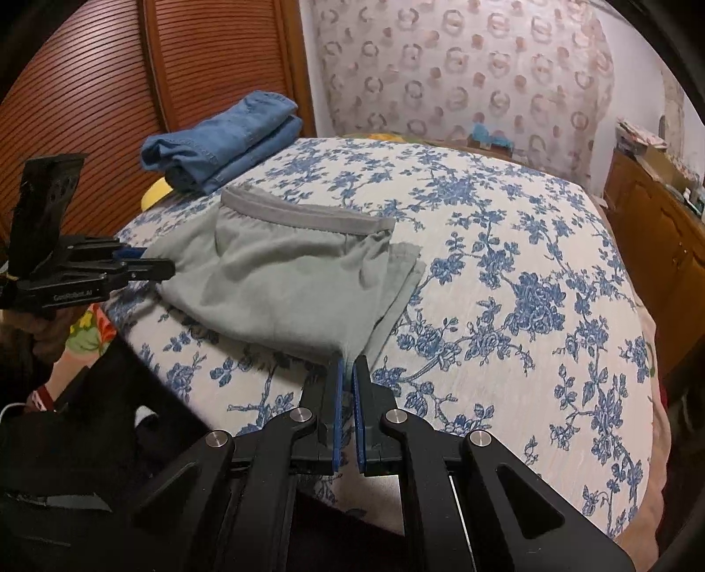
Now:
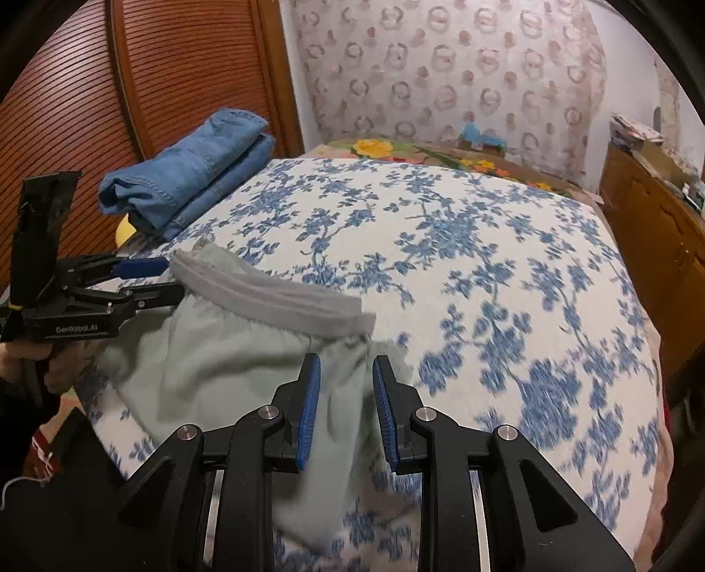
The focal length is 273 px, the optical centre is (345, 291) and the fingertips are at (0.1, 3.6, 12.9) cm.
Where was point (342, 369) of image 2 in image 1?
[371, 250]
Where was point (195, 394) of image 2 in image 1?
[245, 277]
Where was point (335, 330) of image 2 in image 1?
[365, 229]
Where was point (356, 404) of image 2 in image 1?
[382, 271]
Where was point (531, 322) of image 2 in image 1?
[519, 248]
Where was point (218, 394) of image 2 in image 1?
[267, 276]
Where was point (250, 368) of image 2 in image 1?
[297, 256]
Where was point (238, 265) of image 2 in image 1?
[281, 201]
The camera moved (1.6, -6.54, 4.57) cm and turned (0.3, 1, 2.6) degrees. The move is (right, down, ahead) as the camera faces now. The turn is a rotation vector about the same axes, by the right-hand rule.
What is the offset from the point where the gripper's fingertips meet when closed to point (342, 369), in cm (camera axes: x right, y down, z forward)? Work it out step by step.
Same point in image 1: (371, 250)
Lens distortion: small
Without the rotation = (371, 250) rotated by (-0.3, -1, -2.6) degrees = (364, 250)
Disparity in y = 250 − 369 = -119 px
Pixels from centre = 250 − 291 = -41 px
Depth = (focal length × move down − pixels from centre × move ahead) / disparity = (273 × (-6.54) − (-41) × 4.57) / (-119) = (-1785.42 − (-187.37)) / (-119) = -1598.05 / (-119) = 13.4 cm
Right of the camera ≈ -0.1 cm
Down from the camera ≈ 4.0 cm
From the fingertips = (right, down, depth) − fingertips = (-0.1, 4.0, 13.4) − (0.1, 3.6, 12.9) = (-0.2, 0.4, 0.5) cm
Would the fingertips close on that exact spot? yes
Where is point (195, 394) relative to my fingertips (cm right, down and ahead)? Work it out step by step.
Same point in image 1: (245, 277)
Lens distortion: too large to triangulate
Depth by eye ≈ 13.6 cm
Right of the camera ≈ -9.0 cm
Down from the camera ≈ 6.1 cm
From the fingertips = (right, down, depth) − fingertips = (-9.0, 6.1, 13.6) − (0.1, 3.6, 12.9) = (-9.1, 2.5, 0.7) cm
Would the fingertips close on that exact spot? no
